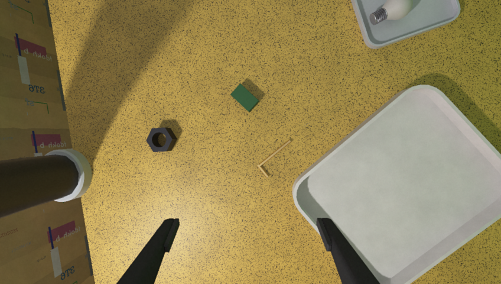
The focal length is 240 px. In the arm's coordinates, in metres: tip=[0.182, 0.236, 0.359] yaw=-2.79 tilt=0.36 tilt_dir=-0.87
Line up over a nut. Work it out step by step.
Nut: at (155, 139)
Spot straight below the gripper: (269, 160)
Offset right in the image ~ -0.189 m
Offset up in the image ~ 0.032 m
Image right, in the arm's axes = (cos(yaw), sin(yaw)) = (cos(-2.79), sin(-2.79)) = (-0.939, -0.344)
Image up, in the arm's axes = (-sin(yaw), cos(yaw)) = (0.344, -0.939)
Move = offset right * image right + offset up * image up = -0.189 * (-0.939, -0.344) + 0.032 * (0.344, -0.939) = (0.188, 0.035) m
Goal = tip + move = (0.182, 0.236) + (0.188, 0.035) = (0.370, 0.271) m
Length of the move = sqrt(0.188**2 + 0.035**2) = 0.191 m
Lined up already (within 0.02 m)? 0.191 >= 0.02, so no
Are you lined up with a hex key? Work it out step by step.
Hex key: at (270, 157)
Spot straight below the gripper: (269, 160)
Offset right in the image ~ 0.002 m
Offset up in the image ~ 0.006 m
Image right, in the arm's axes = (cos(yaw), sin(yaw)) = (cos(-2.79), sin(-2.79)) = (-0.939, -0.344)
Image up, in the arm's axes = (-sin(yaw), cos(yaw)) = (0.344, -0.939)
Move = offset right * image right + offset up * image up = 0.002 * (-0.939, -0.344) + 0.006 * (0.344, -0.939) = (0.000, -0.006) m
Goal = tip + move = (0.182, 0.236) + (0.000, -0.006) = (0.182, 0.230) m
Length of the move = sqrt(0.000**2 + (-0.006)**2) = 0.006 m
Lined up (within 0.02 m)? 0.006 < 0.02, so yes
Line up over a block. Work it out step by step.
Block: at (244, 97)
Spot straight below the gripper: (269, 160)
Offset right in the image ~ -0.039 m
Offset up in the image ~ 0.097 m
Image right, in the arm's axes = (cos(yaw), sin(yaw)) = (cos(-2.79), sin(-2.79)) = (-0.939, -0.344)
Image up, in the arm's axes = (-sin(yaw), cos(yaw)) = (0.344, -0.939)
Move = offset right * image right + offset up * image up = -0.039 * (-0.939, -0.344) + 0.097 * (0.344, -0.939) = (0.070, -0.078) m
Goal = tip + move = (0.182, 0.236) + (0.070, -0.078) = (0.252, 0.158) m
Length of the move = sqrt(0.070**2 + (-0.078)**2) = 0.105 m
Lined up already (within 0.02 m)? 0.105 >= 0.02, so no
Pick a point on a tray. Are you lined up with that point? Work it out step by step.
Tray: at (406, 185)
Spot straight below the gripper: (269, 160)
Offset right in the image ~ 0.205 m
Offset up in the image ~ -0.035 m
Image right, in the arm's axes = (cos(yaw), sin(yaw)) = (cos(-2.79), sin(-2.79)) = (-0.939, -0.344)
Image up, in the arm's axes = (-sin(yaw), cos(yaw)) = (0.344, -0.939)
Move = offset right * image right + offset up * image up = 0.205 * (-0.939, -0.344) + (-0.035) * (0.344, -0.939) = (-0.205, -0.038) m
Goal = tip + move = (0.182, 0.236) + (-0.205, -0.038) = (-0.023, 0.198) m
Length of the move = sqrt((-0.205)**2 + (-0.038)**2) = 0.208 m
Lined up (within 0.02 m)? 0.208 >= 0.02, so no
